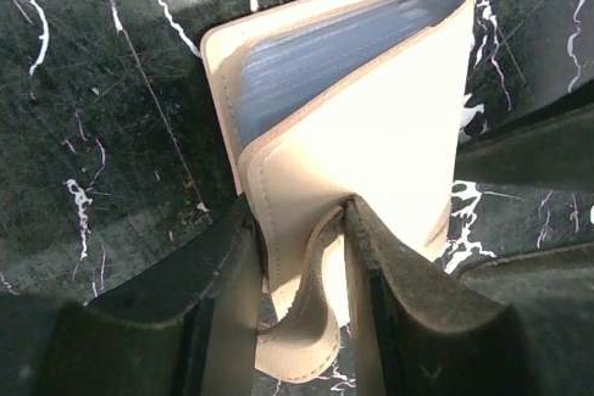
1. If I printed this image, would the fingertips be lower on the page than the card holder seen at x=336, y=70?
Yes.
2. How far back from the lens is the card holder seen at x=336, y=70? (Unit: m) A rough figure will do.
Roughly 0.13 m.
